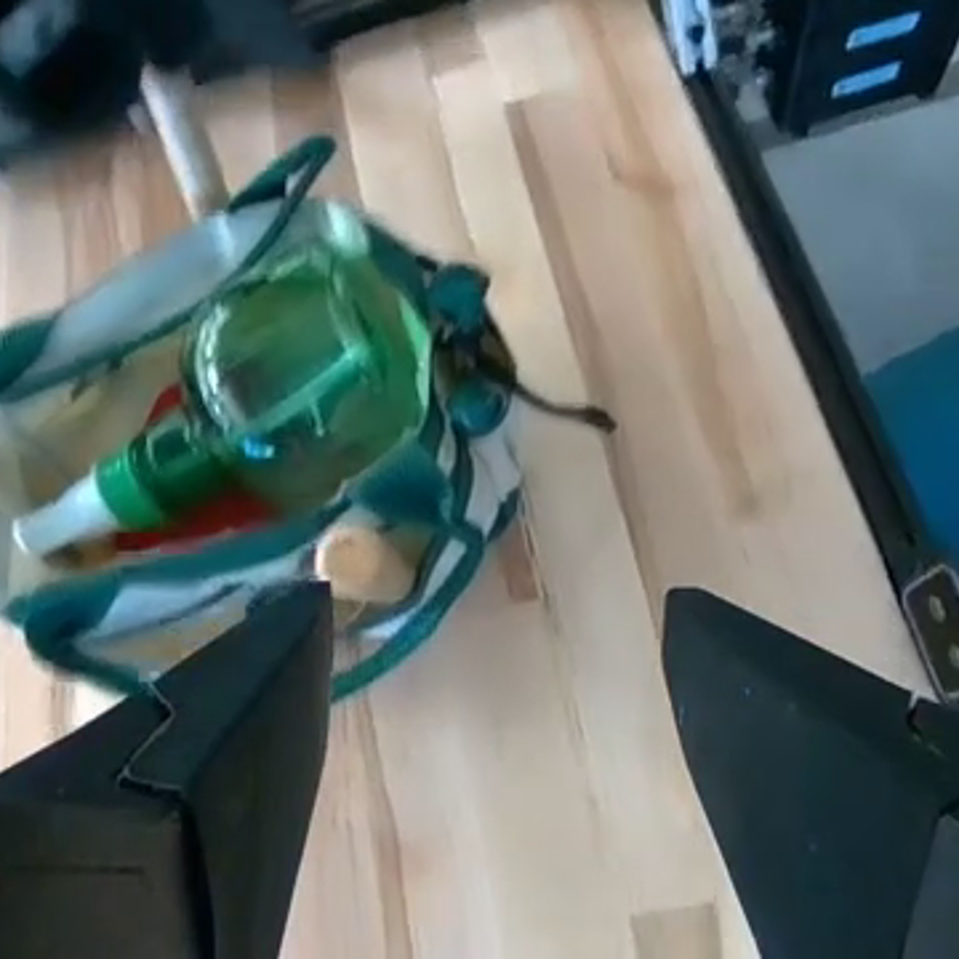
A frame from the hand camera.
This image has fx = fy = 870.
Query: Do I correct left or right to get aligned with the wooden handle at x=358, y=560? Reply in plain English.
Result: In the photo, the wooden handle at x=358, y=560 is found to the left of the gripper.
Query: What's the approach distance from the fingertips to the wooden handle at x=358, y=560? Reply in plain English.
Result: The approach depth from the fingertips to the wooden handle at x=358, y=560 is about 13.2 cm.
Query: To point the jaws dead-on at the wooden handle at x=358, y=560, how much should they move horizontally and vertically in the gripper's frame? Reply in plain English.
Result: The in-plane displacement from the gripper axis to the wooden handle at x=358, y=560 amounts to 2.9 cm to the left and 5.1 cm down.
